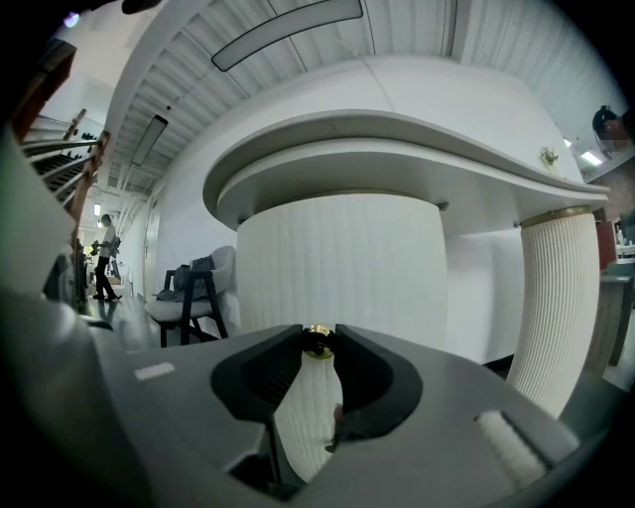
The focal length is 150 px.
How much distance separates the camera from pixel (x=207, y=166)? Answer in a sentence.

I'd say 112.1 cm.

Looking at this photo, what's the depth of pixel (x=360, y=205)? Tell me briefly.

About 11.7 cm.

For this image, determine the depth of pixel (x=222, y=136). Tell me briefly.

112.3 cm from the camera.

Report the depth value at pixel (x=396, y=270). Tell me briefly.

About 11.5 cm.

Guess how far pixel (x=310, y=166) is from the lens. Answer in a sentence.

It's roughly 11.4 cm from the lens.

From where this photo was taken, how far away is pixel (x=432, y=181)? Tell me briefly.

12.5 cm or so.

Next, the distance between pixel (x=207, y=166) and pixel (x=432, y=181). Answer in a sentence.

They're about 172.9 cm apart.

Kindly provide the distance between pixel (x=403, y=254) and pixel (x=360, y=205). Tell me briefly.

Approximately 5.4 cm.

